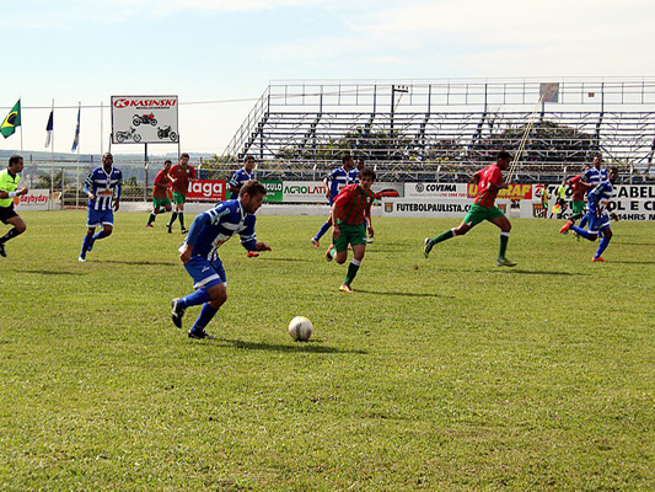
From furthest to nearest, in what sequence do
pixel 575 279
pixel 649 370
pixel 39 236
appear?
pixel 39 236 > pixel 575 279 > pixel 649 370

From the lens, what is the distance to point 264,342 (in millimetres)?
8270

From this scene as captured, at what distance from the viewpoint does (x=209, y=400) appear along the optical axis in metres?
6.09

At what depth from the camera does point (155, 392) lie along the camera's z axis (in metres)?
6.28

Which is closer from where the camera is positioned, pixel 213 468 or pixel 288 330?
pixel 213 468

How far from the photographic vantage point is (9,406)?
5.88 meters

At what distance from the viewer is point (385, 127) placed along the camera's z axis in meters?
53.6

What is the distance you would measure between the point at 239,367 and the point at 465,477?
2957 mm

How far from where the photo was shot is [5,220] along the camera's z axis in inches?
594

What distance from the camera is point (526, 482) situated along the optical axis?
462cm

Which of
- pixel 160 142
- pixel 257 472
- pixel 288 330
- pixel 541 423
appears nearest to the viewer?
pixel 257 472

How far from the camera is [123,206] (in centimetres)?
4369

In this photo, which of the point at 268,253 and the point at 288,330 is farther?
the point at 268,253

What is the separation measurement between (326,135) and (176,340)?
45203mm

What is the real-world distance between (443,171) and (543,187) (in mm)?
8455

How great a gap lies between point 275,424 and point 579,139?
46506mm

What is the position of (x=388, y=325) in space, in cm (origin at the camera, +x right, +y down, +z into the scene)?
(69, 90, 929)

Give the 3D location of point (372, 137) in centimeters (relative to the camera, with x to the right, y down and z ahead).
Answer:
(290, -694, 5242)

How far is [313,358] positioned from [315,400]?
1419 mm

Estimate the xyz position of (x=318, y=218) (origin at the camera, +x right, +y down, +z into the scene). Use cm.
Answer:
(-37, -119, 3525)

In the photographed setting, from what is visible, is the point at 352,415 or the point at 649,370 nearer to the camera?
the point at 352,415

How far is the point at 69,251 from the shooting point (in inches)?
711

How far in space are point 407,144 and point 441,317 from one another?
4244 centimetres
